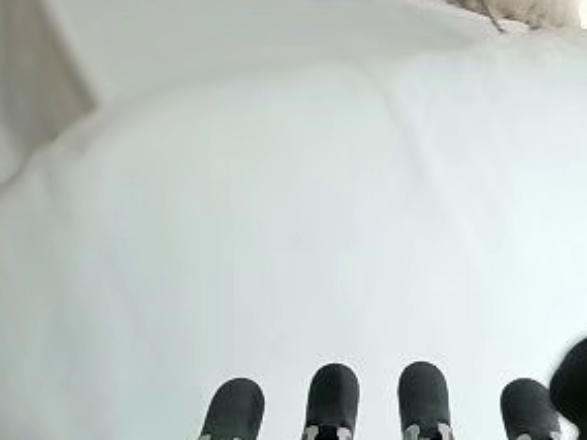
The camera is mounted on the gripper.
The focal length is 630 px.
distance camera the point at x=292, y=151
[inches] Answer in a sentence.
Relative to the camera, the point at x=292, y=151 sits at a depth of 17.0 in.
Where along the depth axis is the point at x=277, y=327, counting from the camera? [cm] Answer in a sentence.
The distance between the lens and the point at x=277, y=327 is 32.9 cm.
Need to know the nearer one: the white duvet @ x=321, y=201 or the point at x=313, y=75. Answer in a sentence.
When the white duvet @ x=321, y=201 and the point at x=313, y=75 are compared by distance to the camera, the closer is the white duvet @ x=321, y=201.
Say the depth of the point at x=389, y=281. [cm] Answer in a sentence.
The point at x=389, y=281 sits 37.4 cm from the camera.
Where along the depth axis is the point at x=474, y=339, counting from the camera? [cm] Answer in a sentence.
From where the picture was taken, the point at x=474, y=339 is about 36.6 cm away.
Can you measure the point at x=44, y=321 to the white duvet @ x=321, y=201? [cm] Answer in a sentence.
distance from the point at x=44, y=321 to the white duvet @ x=321, y=201 is roughly 16.9 cm
